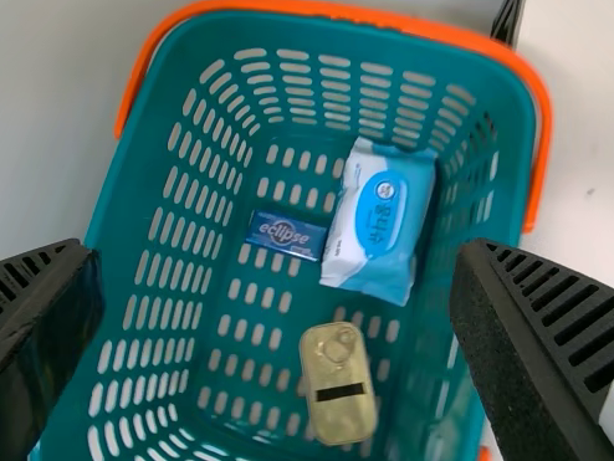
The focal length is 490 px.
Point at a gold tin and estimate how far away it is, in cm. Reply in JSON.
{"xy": [336, 418], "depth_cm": 41.3}
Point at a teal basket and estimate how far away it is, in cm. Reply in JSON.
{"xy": [348, 14], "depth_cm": 33.7}
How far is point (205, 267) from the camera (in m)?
0.456
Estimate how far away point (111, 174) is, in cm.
30.6
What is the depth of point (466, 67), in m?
0.336
